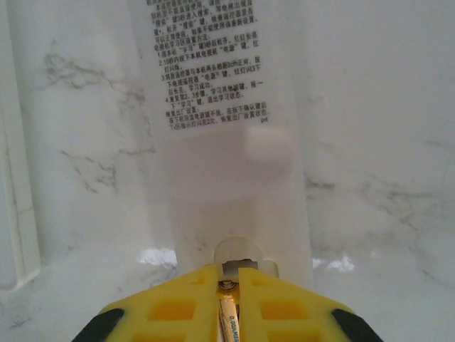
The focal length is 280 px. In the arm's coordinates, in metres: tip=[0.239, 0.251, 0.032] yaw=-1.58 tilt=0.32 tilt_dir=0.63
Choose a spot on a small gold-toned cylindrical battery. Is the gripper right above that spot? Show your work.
Small gold-toned cylindrical battery: at (229, 316)
Spot straight below the gripper: (233, 268)
Error right in the image ≈ -0.001 m
Error up in the image ≈ -0.015 m
Image right, in the arm's axes = (cos(yaw), sin(yaw)) = (cos(-1.58), sin(-1.58)) = (-0.009, -1.000)
Image up, in the arm's axes = (-sin(yaw), cos(yaw)) = (1.000, -0.009)
Move = error right * image right + error up * image up = -0.001 * (-0.009, -1.000) + (-0.015) * (1.000, -0.009) = (-0.015, 0.001) m
Goal = tip + move = (0.239, 0.251) + (-0.015, 0.001) = (0.224, 0.252) m
Distance to move = sqrt((-0.015)^2 + 0.001^2) = 0.015 m
Lined up (within 0.02 m)? 0.015 < 0.02, so yes
